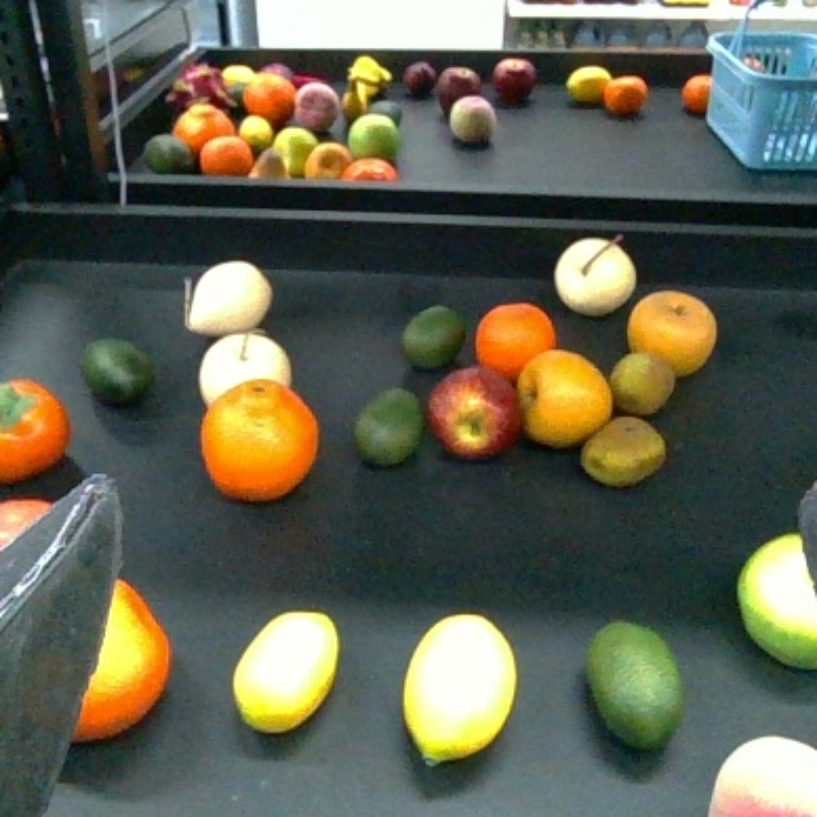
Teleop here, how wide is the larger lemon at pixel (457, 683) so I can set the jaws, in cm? 6.9 centimeters
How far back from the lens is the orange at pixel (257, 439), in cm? 66.0 centimeters
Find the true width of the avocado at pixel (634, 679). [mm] 57 millimeters
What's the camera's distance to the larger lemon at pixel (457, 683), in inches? 19.5 inches
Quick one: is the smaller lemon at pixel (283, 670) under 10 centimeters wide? yes
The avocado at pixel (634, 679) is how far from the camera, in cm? 50.6 centimeters
